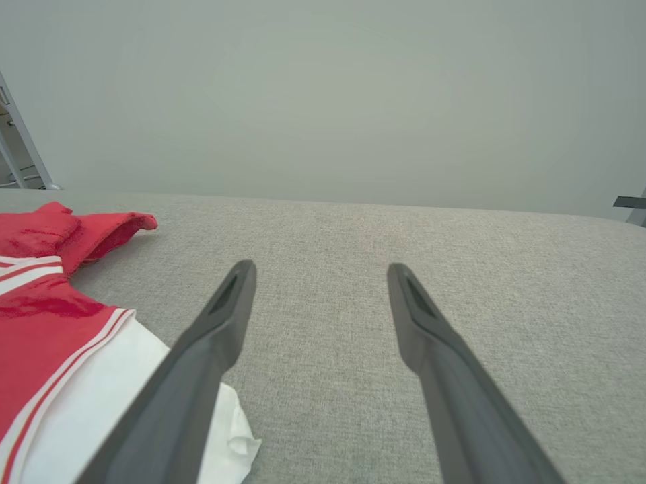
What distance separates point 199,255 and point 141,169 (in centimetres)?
49.1

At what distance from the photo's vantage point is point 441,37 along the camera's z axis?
18.28 inches

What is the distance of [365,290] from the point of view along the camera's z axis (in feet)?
0.830

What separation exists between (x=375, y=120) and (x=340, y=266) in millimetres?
354

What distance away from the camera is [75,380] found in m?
0.180

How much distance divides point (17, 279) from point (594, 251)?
471mm

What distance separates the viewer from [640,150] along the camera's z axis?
51.2 cm

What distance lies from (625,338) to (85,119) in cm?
83.6

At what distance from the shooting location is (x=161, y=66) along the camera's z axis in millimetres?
541

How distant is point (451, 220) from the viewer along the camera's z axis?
363mm

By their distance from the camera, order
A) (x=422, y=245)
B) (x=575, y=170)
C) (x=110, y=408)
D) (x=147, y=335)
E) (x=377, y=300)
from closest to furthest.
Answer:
1. (x=110, y=408)
2. (x=147, y=335)
3. (x=377, y=300)
4. (x=422, y=245)
5. (x=575, y=170)

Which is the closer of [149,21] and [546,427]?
[546,427]

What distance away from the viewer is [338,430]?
0.168m

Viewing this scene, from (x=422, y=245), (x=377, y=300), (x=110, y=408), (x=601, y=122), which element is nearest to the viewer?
(x=110, y=408)

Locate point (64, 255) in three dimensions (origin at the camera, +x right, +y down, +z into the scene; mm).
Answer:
(-194, 10, 236)

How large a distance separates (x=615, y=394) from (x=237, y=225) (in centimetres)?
31.1

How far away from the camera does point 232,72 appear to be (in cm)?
53.1

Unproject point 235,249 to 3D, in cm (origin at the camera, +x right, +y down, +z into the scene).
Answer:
(-7.9, 0.7, 29.5)

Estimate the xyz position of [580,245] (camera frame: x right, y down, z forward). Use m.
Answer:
(0.245, 0.004, 0.319)

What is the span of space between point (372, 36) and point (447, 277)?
1.273 ft

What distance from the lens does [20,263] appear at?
215mm

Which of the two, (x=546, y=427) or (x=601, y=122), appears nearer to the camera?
(x=546, y=427)

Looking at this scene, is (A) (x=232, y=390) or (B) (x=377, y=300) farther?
(B) (x=377, y=300)
